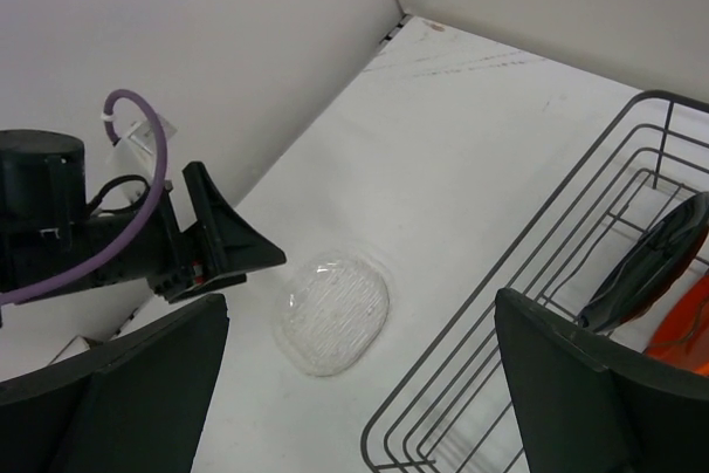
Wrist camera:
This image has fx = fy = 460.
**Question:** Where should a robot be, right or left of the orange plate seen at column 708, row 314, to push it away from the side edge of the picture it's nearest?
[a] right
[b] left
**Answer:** a

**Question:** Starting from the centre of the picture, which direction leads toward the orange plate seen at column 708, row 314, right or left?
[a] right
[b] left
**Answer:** a

